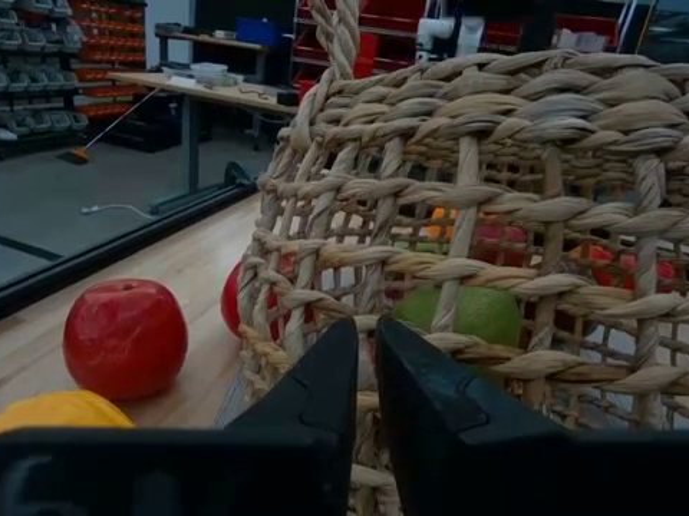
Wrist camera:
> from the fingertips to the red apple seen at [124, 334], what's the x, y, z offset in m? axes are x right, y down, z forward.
-0.136, 0.026, 0.173
